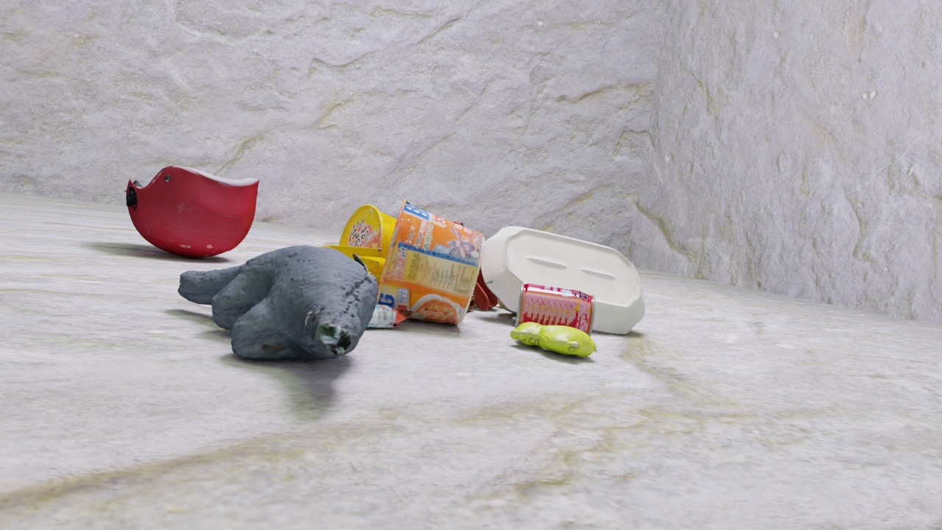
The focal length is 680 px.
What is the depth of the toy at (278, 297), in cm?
60.8
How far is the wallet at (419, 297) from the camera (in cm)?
98.2
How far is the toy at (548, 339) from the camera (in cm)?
77.2
